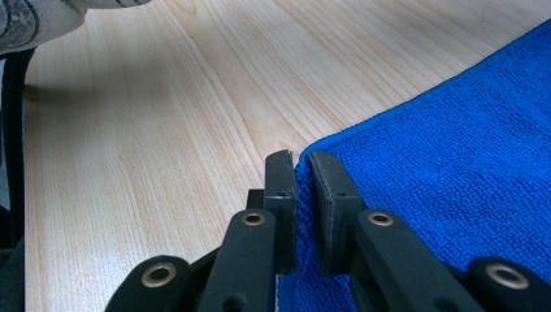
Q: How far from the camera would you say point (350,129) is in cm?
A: 13.4 cm
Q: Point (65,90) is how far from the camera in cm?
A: 18.6 cm
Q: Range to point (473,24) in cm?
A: 17.0 cm
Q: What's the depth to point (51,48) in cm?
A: 21.2 cm
